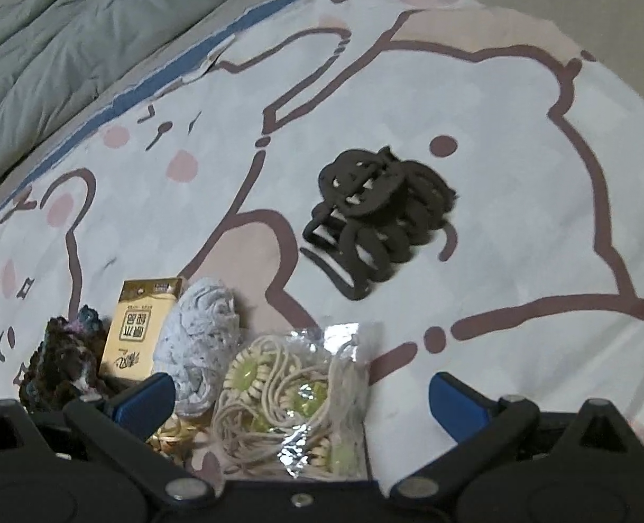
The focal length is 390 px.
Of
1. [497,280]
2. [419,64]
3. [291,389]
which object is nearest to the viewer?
[291,389]

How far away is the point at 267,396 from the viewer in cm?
17.2

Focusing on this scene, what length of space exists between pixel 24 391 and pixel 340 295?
0.753 ft

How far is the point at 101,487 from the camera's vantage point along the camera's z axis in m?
0.05

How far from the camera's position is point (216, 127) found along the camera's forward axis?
33.5 centimetres

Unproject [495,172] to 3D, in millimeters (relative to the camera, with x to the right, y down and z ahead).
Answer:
(110, -57, 229)

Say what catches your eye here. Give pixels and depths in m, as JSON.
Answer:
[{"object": "sheet", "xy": [534, 207], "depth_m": 0.211}]

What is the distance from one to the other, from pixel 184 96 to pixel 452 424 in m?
0.40

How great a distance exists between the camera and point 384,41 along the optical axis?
0.32m

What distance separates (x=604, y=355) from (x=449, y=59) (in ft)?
0.81

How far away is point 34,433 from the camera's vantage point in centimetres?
5.8

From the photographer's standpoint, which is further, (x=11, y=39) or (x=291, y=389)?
(x=11, y=39)

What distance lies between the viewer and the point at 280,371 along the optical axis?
0.583ft

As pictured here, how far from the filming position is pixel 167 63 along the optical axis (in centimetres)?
45.7

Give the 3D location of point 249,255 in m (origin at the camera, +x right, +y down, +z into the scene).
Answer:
(-0.048, -0.004, 0.262)

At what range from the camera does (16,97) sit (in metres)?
0.46

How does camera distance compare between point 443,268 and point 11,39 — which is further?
point 11,39

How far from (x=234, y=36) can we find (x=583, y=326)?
1.438 feet
